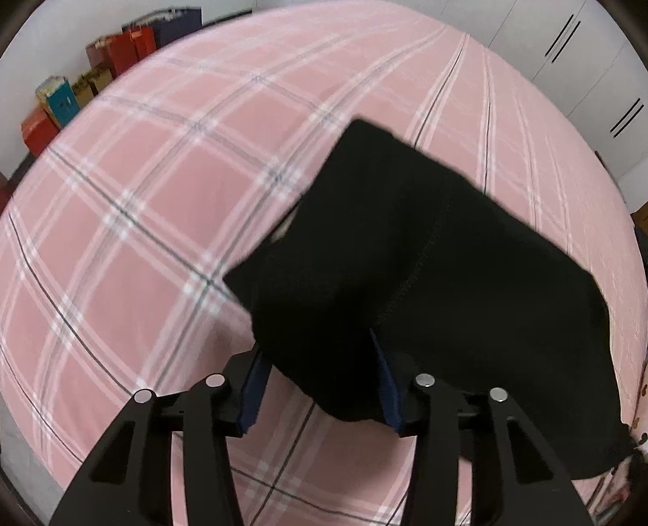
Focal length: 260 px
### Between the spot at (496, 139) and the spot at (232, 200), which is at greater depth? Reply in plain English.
That's the spot at (496, 139).

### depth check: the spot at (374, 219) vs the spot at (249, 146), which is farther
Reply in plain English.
Farther: the spot at (249, 146)

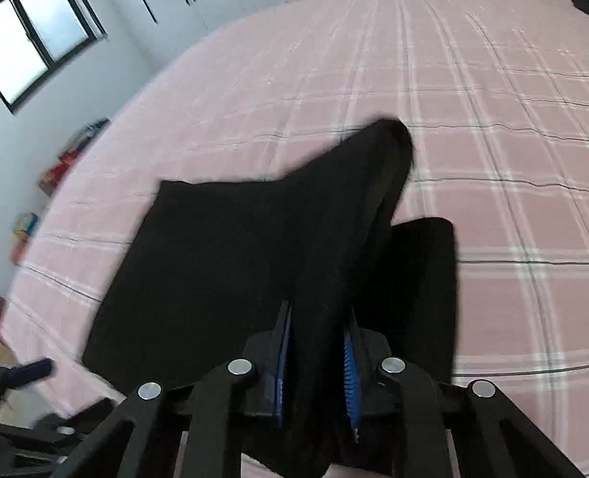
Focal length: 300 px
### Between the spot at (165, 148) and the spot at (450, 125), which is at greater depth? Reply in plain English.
That's the spot at (165, 148).

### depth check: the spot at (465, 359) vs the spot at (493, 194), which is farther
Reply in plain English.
Farther: the spot at (493, 194)

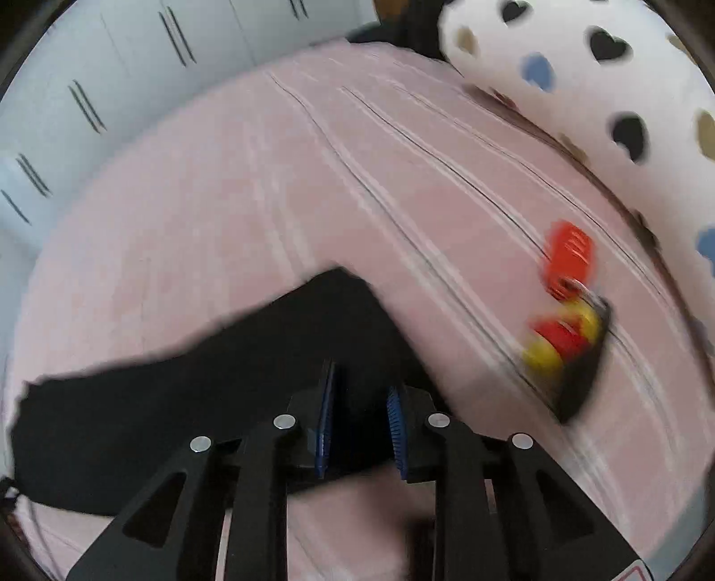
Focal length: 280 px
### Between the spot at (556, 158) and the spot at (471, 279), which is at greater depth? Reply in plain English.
That's the spot at (556, 158).

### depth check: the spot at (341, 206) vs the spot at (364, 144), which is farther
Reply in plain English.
Farther: the spot at (364, 144)

